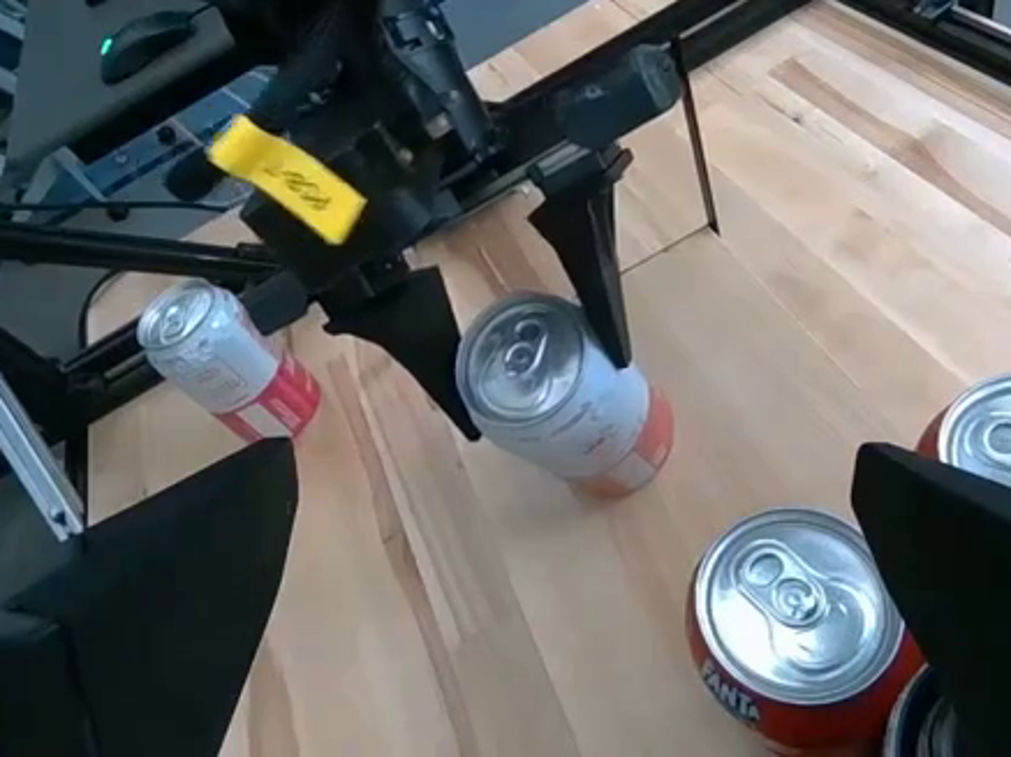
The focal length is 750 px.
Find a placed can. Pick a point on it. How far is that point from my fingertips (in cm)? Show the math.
Where the fingertips would meet: at (596, 468), depth ≈ 10.9 cm
Placed can: at (572, 410), depth ≈ 28.6 cm
Forward = object depth - fingertip depth = 28.6 - 10.9 = 17.7 cm
Right of the fingertips ≈ 0.8 cm
Down from the fingertips ≈ 0.8 cm
Total distance = √(forward² + right² + down²) = √(17.7² + 0.8² + 0.8²) = 17.7 cm
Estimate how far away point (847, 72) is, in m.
0.572
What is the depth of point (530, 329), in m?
0.294
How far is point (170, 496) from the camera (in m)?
0.084
